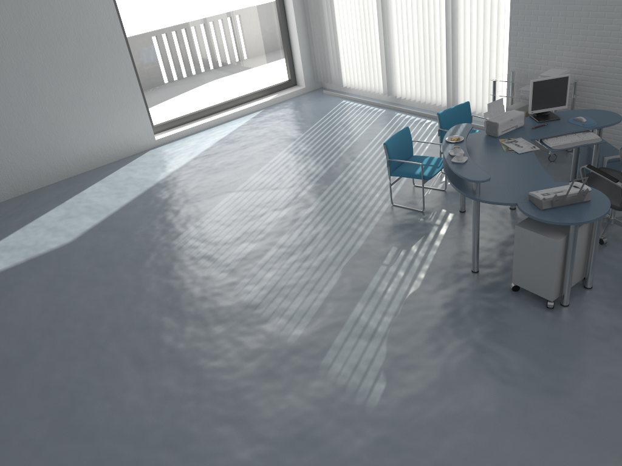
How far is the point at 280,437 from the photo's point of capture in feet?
11.2

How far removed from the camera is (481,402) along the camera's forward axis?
3416mm

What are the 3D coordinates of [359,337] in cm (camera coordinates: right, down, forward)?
(37, 79, 410)

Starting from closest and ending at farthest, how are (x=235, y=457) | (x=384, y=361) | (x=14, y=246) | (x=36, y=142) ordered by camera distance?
(x=235, y=457) < (x=384, y=361) < (x=14, y=246) < (x=36, y=142)

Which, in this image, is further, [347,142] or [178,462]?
[347,142]

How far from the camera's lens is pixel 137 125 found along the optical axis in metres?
8.30

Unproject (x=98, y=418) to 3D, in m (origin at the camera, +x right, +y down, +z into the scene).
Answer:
(-1.49, 1.30, 3.77)

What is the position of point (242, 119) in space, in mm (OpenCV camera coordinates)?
(-1163, -1939, 9170)

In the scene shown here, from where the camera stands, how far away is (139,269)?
5411 mm

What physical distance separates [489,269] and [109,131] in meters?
6.01

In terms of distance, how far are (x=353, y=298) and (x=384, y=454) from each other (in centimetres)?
153

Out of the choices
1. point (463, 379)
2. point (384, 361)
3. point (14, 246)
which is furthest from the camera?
point (14, 246)

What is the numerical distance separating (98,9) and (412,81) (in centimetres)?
457

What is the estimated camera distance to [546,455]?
9.97 ft

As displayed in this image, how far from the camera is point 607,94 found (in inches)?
227

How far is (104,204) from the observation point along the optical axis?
6921 mm

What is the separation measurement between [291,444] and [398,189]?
3490mm

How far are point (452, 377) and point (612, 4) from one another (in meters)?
4.23

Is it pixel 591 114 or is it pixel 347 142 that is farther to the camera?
pixel 347 142

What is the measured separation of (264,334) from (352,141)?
403cm

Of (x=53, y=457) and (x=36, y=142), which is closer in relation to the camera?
(x=53, y=457)

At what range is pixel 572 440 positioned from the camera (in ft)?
10.2

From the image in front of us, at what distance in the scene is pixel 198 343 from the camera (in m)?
4.31
